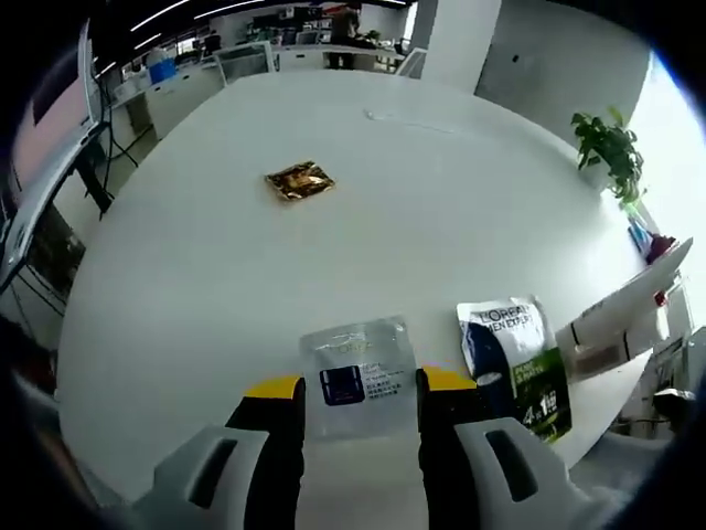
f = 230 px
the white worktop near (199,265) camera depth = 176mm.
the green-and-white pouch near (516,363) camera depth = 150mm.
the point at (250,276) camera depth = 177mm.
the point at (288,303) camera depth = 169mm.
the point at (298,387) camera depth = 90mm.
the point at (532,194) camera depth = 308mm.
